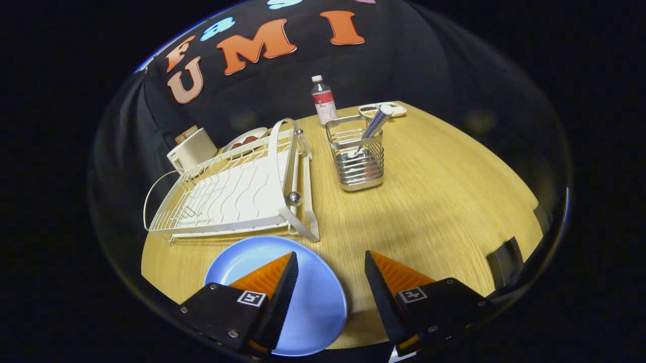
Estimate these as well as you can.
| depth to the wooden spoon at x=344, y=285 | Can't see any wooden spoon. |
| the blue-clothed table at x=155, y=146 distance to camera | Not in view. |
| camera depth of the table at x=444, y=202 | 8 inches. |
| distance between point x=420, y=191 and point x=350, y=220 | 5 inches. |
